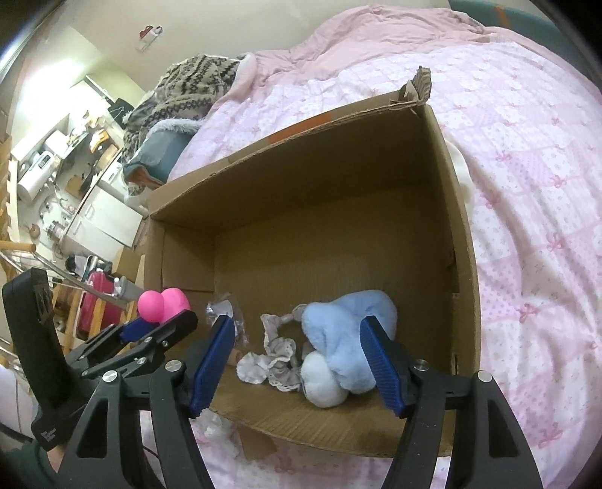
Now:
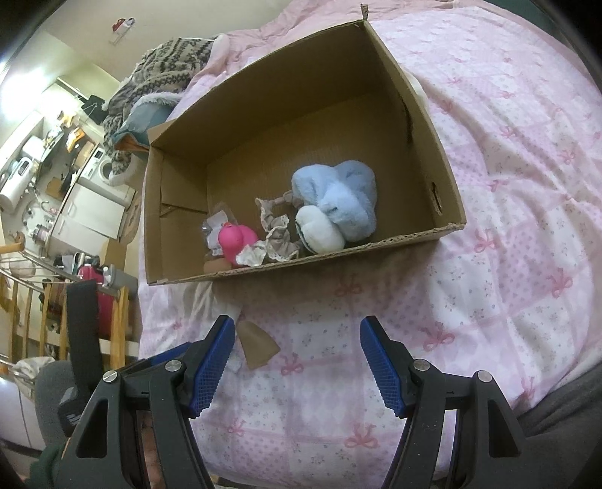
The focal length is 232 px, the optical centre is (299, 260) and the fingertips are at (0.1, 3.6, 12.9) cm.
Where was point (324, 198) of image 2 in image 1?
[335, 356]
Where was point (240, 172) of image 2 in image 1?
[251, 260]
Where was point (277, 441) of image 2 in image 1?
out of view
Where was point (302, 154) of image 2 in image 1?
[323, 258]
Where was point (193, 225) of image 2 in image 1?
[197, 307]
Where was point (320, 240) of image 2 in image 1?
[321, 402]
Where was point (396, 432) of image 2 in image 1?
out of view
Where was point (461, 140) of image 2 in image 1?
[503, 250]
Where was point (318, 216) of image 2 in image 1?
[324, 378]
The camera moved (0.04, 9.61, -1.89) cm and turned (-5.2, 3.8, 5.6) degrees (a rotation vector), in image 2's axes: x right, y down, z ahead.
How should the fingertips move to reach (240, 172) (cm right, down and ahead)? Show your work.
Match in image 1: (251, 260)
Lens distortion: too large to triangulate
Estimated depth ≈ 28.3 cm
Right of the camera ≈ -7.7 cm
Down from the camera ≈ -11.6 cm
From the fingertips = (right, down, depth) − fingertips = (-7.7, -11.6, 28.3) − (0.1, 3.6, 12.9) = (-7.8, -15.2, 15.4) cm
Would closing now pinch that exact spot? no
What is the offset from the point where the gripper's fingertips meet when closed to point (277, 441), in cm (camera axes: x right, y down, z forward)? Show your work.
Match in image 1: out of view, so can't triangulate
Estimated depth ≈ 16.0 cm
Right of the camera ≈ -1.9 cm
Down from the camera ≈ 16.1 cm
From the fingertips = (right, down, depth) − fingertips = (-1.9, 16.1, 16.0) − (0.1, 3.6, 12.9) = (-2.0, 12.5, 3.1) cm
Would closing now pinch that exact spot? no
